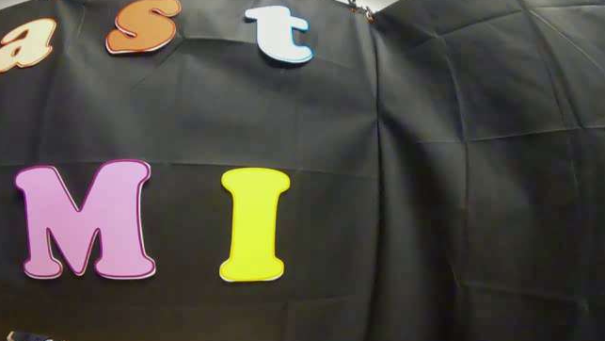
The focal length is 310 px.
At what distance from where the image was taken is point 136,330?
0.561 m

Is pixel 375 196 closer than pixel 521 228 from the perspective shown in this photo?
No

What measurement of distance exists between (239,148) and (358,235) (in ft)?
1.331

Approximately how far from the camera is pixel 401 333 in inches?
26.51

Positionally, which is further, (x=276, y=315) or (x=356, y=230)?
(x=356, y=230)

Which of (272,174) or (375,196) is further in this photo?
(375,196)

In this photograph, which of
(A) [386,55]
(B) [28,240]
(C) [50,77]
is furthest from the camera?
(A) [386,55]

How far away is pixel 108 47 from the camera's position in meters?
0.640

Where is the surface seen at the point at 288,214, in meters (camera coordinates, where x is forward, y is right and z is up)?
(0.726, -0.034, -0.121)

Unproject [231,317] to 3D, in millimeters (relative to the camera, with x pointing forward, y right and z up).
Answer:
(645, -172, -411)

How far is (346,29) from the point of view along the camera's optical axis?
95.4 cm

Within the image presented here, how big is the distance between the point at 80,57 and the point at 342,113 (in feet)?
2.484

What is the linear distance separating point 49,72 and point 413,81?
1.014 m

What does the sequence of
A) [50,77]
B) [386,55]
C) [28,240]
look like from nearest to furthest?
1. [28,240]
2. [50,77]
3. [386,55]

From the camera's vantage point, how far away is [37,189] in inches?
19.85

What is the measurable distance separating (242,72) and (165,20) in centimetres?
31.8

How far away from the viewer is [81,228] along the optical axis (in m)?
0.535

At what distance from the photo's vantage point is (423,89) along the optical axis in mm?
788

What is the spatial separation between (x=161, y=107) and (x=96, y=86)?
0.199 m

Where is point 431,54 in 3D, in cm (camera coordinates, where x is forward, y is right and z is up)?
(78.3, 38.5, 41.3)

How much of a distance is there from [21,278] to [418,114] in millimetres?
1160

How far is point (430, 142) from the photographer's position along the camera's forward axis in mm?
737

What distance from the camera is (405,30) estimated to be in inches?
34.84
